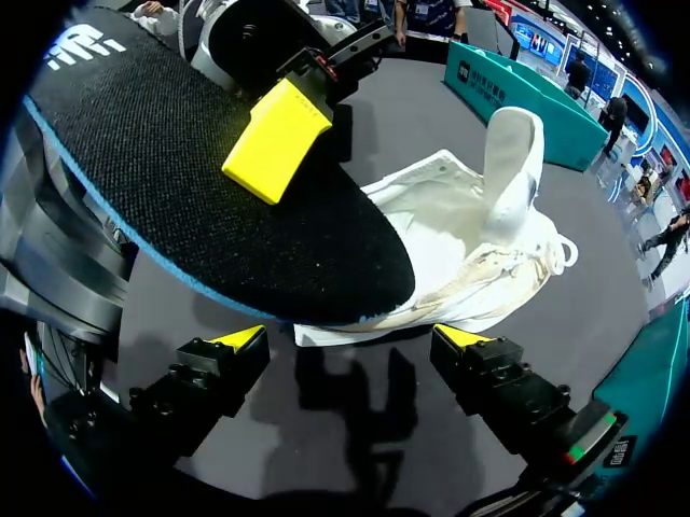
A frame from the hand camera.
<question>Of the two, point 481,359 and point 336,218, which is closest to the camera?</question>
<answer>That's point 481,359.</answer>
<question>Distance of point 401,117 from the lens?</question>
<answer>The camera is 35.6 cm from point 401,117.</answer>
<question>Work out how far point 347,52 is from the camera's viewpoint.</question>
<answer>Roughly 9.2 cm from the viewpoint.</answer>
